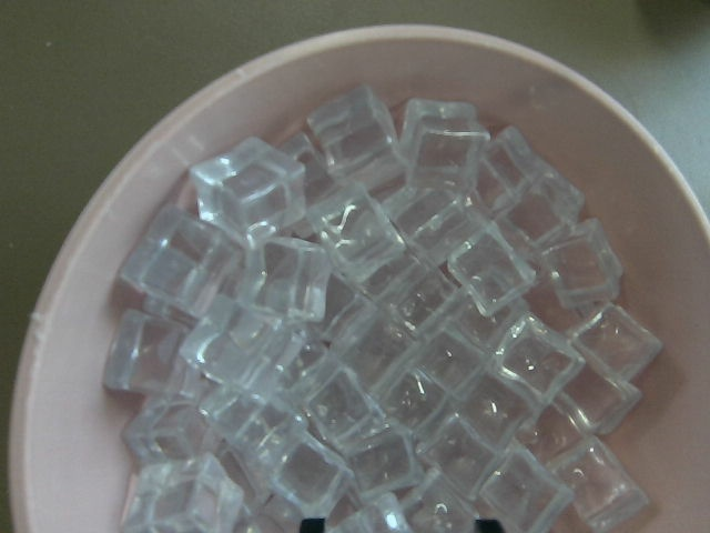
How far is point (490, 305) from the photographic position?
18.9cm

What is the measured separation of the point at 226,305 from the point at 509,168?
0.10 metres

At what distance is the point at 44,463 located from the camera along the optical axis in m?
0.11

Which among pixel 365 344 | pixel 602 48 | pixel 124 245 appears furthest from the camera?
pixel 602 48

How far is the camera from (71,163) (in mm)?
196

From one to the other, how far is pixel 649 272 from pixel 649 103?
15.3 centimetres

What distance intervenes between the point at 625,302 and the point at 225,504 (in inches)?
6.01

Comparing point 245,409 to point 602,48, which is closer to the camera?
point 245,409

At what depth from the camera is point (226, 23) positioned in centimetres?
21.5

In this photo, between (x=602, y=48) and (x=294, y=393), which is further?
(x=602, y=48)

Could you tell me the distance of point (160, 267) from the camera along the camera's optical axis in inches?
5.66

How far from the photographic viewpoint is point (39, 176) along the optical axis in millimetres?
192

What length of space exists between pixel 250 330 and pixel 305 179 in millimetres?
50

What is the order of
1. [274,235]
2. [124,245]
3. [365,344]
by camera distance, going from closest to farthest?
[124,245] → [274,235] → [365,344]

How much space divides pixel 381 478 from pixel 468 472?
0.104 feet

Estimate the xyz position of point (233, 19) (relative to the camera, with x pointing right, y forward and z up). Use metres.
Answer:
(-0.052, 0.215, 0.103)

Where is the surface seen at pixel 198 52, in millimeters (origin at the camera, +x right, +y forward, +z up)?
(-65, 211, 87)

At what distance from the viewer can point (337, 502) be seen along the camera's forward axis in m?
0.17

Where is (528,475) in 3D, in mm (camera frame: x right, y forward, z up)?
(62, 184, -76)

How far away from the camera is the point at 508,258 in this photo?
18.5cm

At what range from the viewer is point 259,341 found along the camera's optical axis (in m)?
0.16

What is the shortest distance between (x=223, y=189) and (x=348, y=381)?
77 mm
